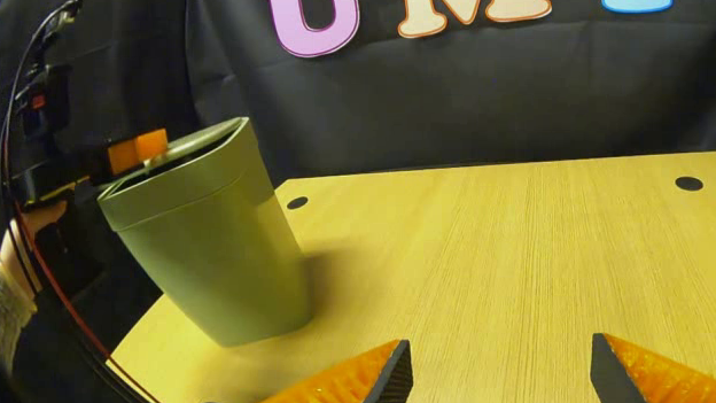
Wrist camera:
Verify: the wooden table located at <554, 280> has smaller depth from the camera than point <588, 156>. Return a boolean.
True
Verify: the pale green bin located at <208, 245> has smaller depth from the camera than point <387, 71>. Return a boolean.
True
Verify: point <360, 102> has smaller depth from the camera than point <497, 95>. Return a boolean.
False
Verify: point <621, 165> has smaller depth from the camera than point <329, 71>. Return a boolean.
True
